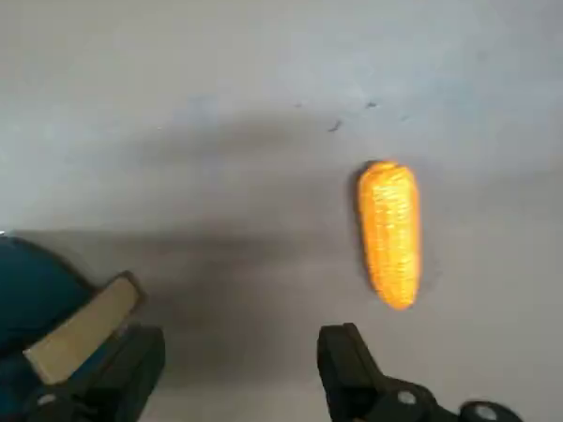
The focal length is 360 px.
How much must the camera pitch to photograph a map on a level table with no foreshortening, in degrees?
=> 15 deg
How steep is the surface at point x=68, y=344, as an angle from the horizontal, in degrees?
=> 84 deg
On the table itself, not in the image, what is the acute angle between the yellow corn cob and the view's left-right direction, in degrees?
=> 80 deg
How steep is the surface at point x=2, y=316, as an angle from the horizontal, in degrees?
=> 87 deg
